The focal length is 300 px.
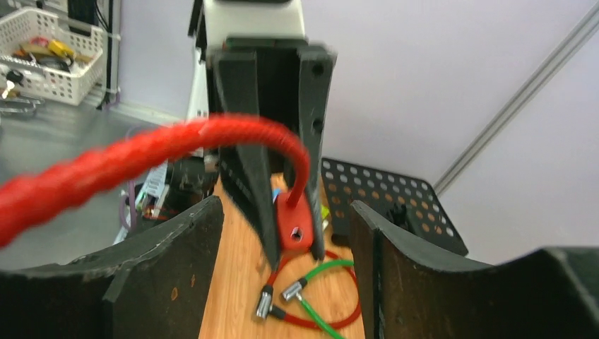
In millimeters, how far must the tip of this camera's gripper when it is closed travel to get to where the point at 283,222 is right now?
20

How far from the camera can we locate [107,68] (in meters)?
0.730

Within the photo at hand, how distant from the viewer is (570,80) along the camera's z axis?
728 mm

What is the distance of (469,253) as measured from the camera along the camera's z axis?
0.855 m

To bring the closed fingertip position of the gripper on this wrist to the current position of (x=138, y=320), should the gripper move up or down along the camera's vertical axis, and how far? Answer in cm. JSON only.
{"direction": "down", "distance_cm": 1.9}

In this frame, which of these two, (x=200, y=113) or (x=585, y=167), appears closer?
(x=200, y=113)

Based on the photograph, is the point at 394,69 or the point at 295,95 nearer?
the point at 295,95

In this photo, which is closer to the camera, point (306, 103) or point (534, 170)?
point (306, 103)

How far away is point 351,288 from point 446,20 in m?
0.643

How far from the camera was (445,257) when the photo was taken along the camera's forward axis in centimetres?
7.6

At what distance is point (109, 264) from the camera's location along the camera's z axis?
2.70 inches

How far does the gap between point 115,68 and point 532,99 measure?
107.7cm

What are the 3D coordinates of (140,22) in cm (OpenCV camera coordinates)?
(-35.3, -32.9, 67.9)

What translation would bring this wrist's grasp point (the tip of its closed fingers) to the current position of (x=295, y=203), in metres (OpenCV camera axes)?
(0.006, 0.002, 0.018)

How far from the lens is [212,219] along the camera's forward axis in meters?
0.133

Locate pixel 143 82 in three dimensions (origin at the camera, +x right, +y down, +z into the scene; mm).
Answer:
(-390, -216, 766)

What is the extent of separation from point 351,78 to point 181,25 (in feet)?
1.394

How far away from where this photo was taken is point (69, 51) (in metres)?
0.820

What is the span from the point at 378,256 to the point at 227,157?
129 millimetres

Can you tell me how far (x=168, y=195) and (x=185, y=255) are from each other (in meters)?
0.525

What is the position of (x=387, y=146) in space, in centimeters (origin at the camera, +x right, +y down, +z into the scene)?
(27.6, -6.5, 91.9)

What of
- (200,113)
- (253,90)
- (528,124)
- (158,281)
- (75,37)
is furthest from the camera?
(75,37)

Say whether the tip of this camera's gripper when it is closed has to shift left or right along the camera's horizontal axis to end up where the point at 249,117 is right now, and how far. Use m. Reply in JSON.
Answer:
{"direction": "left", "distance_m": 0.020}

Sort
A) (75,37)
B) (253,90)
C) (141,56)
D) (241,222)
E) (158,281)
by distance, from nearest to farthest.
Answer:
1. (158,281)
2. (253,90)
3. (241,222)
4. (141,56)
5. (75,37)

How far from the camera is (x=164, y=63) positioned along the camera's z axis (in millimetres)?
737

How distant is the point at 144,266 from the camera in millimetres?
75

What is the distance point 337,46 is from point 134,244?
734 millimetres
